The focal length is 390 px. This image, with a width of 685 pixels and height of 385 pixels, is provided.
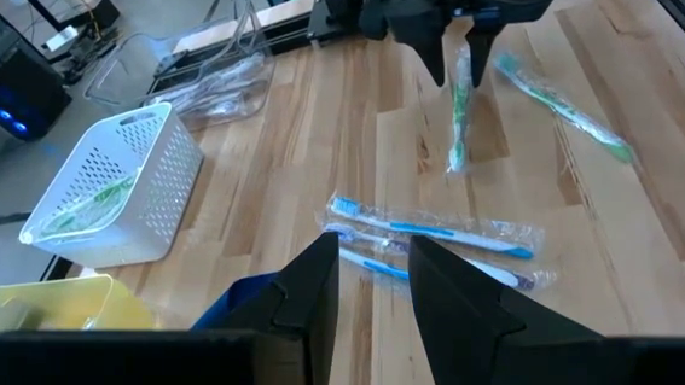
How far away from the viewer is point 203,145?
562 mm

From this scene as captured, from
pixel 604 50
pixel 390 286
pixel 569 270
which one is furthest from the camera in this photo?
pixel 604 50

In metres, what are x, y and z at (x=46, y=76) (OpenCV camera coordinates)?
(-2.441, -0.956, 3.157)

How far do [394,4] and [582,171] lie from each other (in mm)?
220

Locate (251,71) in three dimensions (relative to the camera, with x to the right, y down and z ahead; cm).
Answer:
(-13.8, -18.3, 59.0)

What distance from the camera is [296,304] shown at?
6.7 centimetres

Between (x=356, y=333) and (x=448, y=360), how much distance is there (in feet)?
0.827

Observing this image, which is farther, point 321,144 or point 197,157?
point 197,157

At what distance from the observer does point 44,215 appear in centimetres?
44.6

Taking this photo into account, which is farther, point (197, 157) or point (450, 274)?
point (197, 157)

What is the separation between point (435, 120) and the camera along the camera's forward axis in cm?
43.2

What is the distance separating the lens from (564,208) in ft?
1.048

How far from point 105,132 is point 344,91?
1.097 ft

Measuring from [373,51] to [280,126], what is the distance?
17.3 centimetres

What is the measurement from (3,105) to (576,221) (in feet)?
12.405

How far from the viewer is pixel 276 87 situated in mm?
589

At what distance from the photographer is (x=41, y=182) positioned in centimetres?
262.7

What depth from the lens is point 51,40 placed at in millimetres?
3665

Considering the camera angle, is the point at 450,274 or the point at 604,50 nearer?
the point at 450,274

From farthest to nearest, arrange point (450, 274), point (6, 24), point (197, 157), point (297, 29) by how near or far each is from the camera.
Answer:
point (6, 24) → point (297, 29) → point (197, 157) → point (450, 274)

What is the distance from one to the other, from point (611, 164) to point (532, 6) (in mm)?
148

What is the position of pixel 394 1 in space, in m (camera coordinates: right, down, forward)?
(0.046, -0.172, 0.350)

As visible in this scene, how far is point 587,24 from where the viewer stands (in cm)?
43.9
